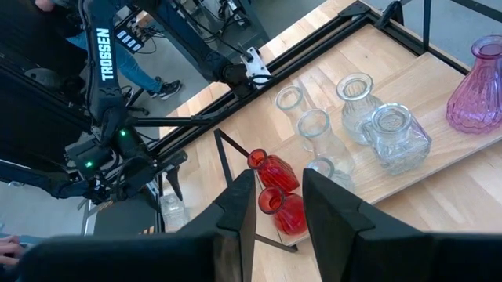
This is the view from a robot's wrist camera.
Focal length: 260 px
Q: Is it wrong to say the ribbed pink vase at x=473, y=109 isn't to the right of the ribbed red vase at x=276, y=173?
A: yes
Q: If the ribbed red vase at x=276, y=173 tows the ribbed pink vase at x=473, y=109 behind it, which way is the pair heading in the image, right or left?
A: left
